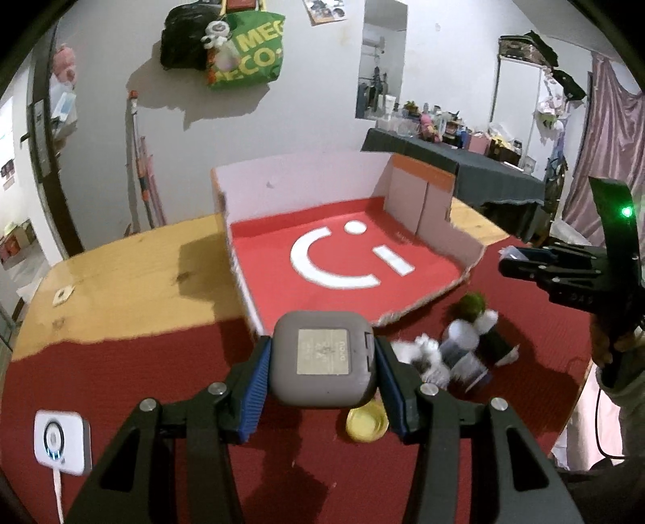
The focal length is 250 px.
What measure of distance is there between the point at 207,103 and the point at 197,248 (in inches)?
38.82

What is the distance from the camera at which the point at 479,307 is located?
0.217 metres

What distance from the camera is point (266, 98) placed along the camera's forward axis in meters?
0.908

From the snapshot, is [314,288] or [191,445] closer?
[191,445]

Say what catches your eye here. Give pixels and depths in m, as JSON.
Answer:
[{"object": "red cloth", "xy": [121, 375], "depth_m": 0.168}, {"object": "yellow cap", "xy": [367, 423], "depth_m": 0.154}, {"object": "open cardboard box", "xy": [282, 202], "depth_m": 0.318}, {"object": "dark bottle", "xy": [495, 346], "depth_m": 0.184}, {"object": "grey rounded square case", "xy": [325, 357], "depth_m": 0.104}]

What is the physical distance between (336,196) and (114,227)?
1387mm

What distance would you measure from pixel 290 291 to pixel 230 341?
0.260ft

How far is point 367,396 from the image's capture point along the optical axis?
0.096 m

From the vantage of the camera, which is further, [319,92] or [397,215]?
[319,92]

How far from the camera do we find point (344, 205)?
35.6 centimetres

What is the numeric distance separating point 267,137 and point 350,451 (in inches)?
47.67

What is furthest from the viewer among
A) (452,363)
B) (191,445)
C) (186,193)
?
(186,193)

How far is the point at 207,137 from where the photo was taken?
0.972 metres

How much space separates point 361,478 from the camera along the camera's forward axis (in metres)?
0.128

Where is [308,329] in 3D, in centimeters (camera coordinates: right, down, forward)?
(-0.5, 2.5, 11.1)

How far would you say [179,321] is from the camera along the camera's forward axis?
226 millimetres

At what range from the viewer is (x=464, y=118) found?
3.201 ft

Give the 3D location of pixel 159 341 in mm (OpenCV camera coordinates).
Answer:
(-160, 67, 205)
